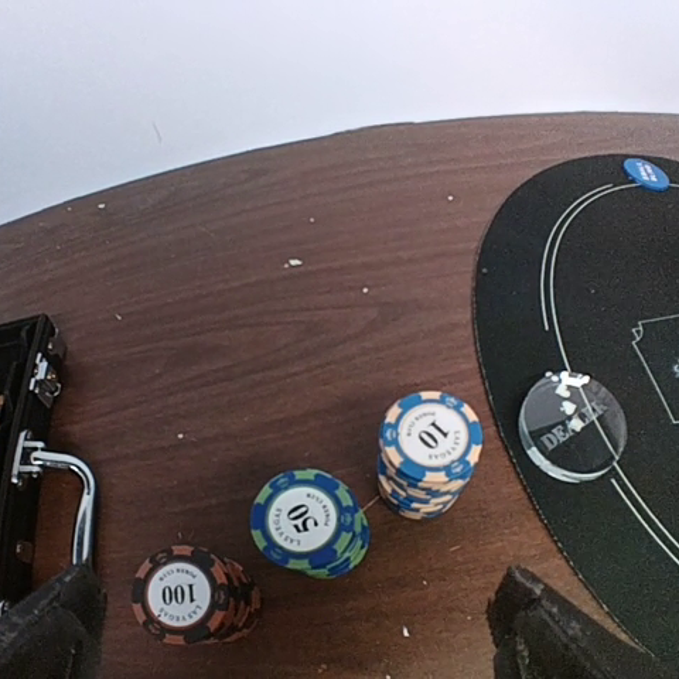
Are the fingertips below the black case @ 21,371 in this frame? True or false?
True.
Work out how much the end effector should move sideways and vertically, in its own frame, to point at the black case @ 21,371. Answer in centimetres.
left: 16, down: 3
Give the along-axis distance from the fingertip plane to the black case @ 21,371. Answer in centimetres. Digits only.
16
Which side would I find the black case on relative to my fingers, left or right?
left
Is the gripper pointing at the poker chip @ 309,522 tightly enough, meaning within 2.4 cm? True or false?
False.
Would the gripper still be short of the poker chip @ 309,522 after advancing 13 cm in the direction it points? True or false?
False.
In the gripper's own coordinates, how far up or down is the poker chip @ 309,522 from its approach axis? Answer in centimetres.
down: 4
